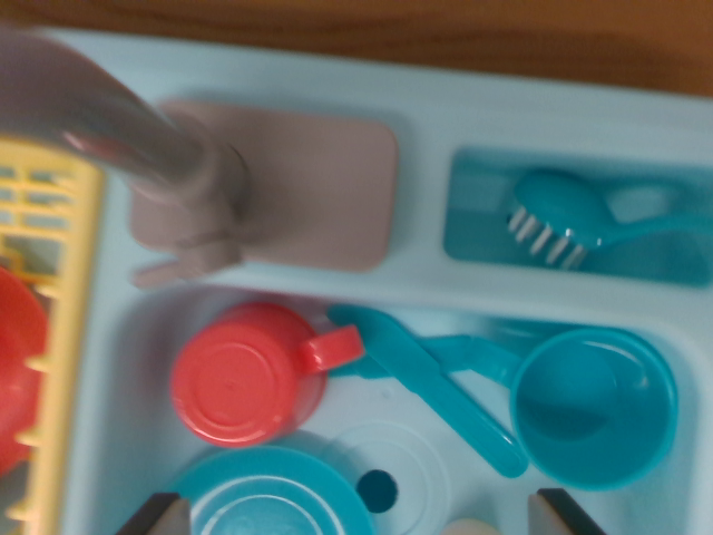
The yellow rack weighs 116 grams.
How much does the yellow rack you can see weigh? The yellow rack weighs 116 grams.
Compute the depth of the teal brush at 563,217 in camera coordinates. (Unit: millimeters) Return JSON. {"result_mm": 238}
Which has the lower depth value, the teal saucepan at 591,407 or the grey faucet at 145,145? Return JSON. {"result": "grey faucet"}
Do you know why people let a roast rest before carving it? Resting helps the meat hold on to its juices when it is cut.
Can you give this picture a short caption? Colourful toy dishes lie in a light blue play sink.
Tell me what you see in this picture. I see a light blue toy sink with a grey faucet, a red cup, a teal knife, a teal plate and a round teal piece with a handle, plus a teal brush in a recess and a yellow rack at the side.
nearer the camera? the teal plate at 273,502 or the yellow rack at 56,334
Return JSON. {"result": "yellow rack"}
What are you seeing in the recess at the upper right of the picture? It is a teal brush with pale bristles.
